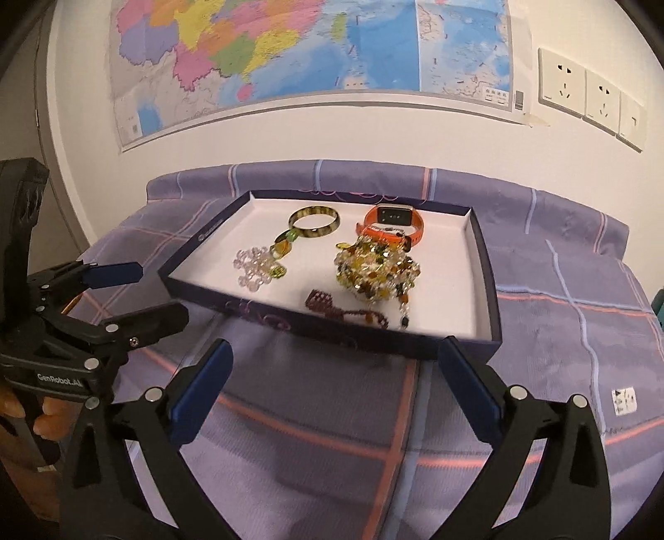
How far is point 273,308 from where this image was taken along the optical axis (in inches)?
6.83

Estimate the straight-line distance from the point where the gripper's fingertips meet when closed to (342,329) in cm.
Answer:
3.5

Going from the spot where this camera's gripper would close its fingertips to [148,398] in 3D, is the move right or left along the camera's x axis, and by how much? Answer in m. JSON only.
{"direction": "left", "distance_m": 0.061}

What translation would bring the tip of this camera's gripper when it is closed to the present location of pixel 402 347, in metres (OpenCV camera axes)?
(0.043, 0.015, 0.028)

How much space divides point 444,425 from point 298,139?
41.5 cm

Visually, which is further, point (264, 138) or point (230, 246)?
point (264, 138)

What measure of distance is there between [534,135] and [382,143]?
0.238m

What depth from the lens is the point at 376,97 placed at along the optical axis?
0.298 metres

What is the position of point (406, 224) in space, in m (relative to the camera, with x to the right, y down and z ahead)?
(0.084, -0.051, 0.288)

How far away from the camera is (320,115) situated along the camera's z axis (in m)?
0.340

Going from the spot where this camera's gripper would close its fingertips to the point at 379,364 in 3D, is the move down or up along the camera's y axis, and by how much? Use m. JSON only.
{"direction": "down", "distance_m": 0.030}

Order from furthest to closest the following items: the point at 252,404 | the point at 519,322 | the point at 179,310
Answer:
the point at 519,322 → the point at 252,404 → the point at 179,310

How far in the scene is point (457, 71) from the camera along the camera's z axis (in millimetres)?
234

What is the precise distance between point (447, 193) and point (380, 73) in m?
0.197

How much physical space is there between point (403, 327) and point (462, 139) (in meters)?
0.284

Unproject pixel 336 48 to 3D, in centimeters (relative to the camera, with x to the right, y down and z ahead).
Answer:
(0.3, -30.9, 26.1)

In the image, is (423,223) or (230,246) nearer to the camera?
(423,223)

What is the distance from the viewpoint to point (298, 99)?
330mm

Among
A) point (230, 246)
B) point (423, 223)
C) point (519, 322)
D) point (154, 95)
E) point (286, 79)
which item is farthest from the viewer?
point (154, 95)

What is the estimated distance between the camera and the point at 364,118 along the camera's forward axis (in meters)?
0.325

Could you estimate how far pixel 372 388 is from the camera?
0.497 feet

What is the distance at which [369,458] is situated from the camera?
0.378 ft

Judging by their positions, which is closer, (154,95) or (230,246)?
(230,246)

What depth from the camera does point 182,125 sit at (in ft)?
1.343

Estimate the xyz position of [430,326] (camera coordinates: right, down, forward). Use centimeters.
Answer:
(7.4, 4.5, 18.3)

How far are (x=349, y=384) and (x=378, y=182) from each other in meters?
0.290

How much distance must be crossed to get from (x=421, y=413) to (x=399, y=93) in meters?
0.365
